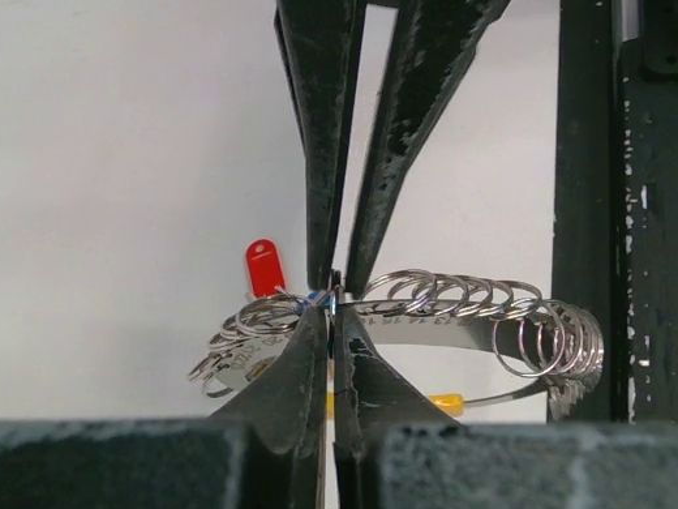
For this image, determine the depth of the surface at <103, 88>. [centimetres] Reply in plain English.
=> The camera is separated from the surface at <103, 88> by 48.8 centimetres.
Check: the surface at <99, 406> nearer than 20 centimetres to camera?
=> Nope.
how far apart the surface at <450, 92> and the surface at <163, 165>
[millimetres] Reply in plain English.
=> The Euclidean distance from the surface at <450, 92> to the surface at <163, 165> measures 363 millimetres.
